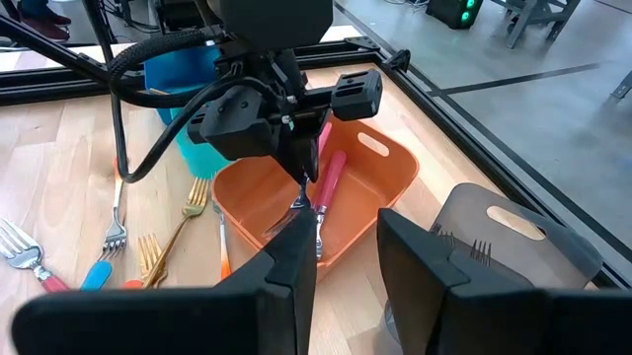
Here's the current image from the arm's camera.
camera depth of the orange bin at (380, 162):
0.399 m
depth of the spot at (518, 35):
2.869 m
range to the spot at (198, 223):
0.374 m
